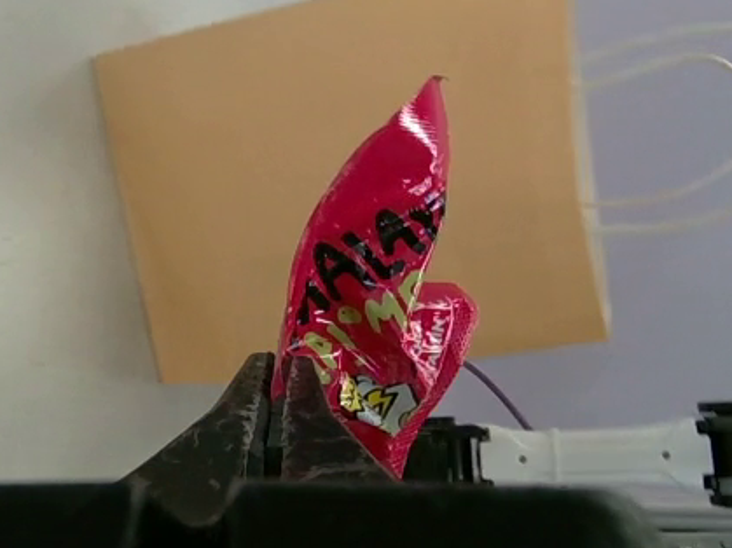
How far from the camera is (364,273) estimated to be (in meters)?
0.153

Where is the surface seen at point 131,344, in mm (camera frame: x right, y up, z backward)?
(-145, -44, -412)

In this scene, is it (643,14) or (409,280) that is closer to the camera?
(409,280)

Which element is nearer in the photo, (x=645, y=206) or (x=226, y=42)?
(x=226, y=42)

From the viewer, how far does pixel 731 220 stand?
2.645 feet

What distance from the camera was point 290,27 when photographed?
35.8 centimetres

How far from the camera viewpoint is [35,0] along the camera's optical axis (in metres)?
0.367

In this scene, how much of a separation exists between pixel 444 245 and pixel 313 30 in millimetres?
130

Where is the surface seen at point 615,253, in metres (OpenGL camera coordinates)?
(0.297, 0.023, -0.848)

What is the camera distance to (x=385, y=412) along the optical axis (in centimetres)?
16.2

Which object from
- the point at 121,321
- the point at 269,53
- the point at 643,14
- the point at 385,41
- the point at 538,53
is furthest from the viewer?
the point at 643,14

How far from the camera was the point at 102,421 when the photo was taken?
0.377 meters

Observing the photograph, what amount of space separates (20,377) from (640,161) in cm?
70.8

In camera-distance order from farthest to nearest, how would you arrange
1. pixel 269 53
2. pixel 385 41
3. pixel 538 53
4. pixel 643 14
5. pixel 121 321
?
pixel 643 14 → pixel 121 321 → pixel 269 53 → pixel 385 41 → pixel 538 53

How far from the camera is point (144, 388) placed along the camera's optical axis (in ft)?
1.372

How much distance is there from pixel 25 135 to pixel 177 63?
93mm

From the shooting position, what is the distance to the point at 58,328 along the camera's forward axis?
35.4cm

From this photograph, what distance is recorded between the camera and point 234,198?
0.381m

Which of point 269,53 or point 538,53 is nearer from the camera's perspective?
point 538,53

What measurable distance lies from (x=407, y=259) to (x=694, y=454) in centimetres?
54.5

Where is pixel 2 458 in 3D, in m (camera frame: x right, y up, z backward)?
(-0.173, -0.088, -0.309)

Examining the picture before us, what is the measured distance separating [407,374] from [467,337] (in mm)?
29

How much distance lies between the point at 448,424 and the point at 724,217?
423 mm
